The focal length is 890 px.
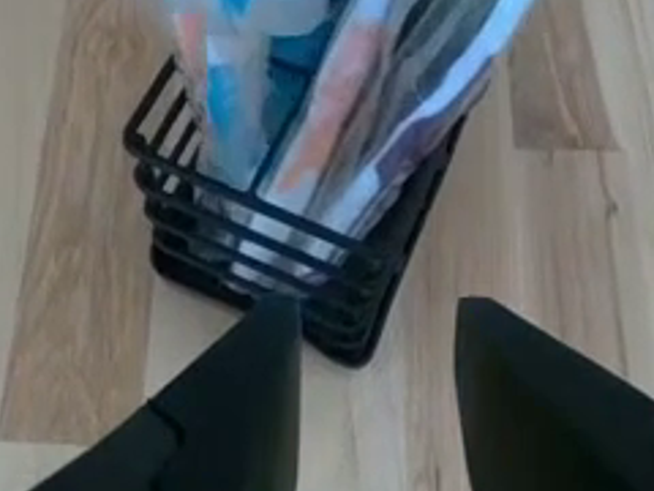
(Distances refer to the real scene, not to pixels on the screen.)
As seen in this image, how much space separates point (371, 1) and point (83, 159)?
5.95 inches

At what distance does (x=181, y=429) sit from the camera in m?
0.072

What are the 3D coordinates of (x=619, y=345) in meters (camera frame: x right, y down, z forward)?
(0.101, 0.034, 0.313)

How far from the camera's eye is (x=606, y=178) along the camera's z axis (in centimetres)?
33.5

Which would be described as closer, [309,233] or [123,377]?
[309,233]

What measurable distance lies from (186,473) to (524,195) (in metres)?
0.281

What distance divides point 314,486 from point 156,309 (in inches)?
3.12

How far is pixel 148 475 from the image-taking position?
0.211ft

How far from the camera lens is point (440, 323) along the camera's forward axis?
1.019 feet

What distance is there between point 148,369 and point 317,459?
63 mm

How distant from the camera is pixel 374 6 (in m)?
0.213

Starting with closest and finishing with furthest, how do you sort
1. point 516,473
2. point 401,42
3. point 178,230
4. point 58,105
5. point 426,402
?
point 516,473 < point 401,42 < point 178,230 < point 426,402 < point 58,105

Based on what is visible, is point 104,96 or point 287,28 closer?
point 287,28

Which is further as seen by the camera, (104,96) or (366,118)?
(104,96)

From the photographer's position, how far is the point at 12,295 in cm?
30.3

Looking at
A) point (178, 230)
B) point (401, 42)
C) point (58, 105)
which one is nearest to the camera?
point (401, 42)

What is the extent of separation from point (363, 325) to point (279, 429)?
0.669ft

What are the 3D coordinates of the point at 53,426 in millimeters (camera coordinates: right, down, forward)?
(-89, 59, 288)

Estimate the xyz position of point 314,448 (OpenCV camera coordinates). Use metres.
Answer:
(-0.004, 0.065, 0.293)

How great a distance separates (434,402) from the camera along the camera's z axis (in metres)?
0.301

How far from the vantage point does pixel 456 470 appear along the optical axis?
11.57 inches

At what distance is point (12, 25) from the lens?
13.39 inches

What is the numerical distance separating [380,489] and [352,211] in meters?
0.101
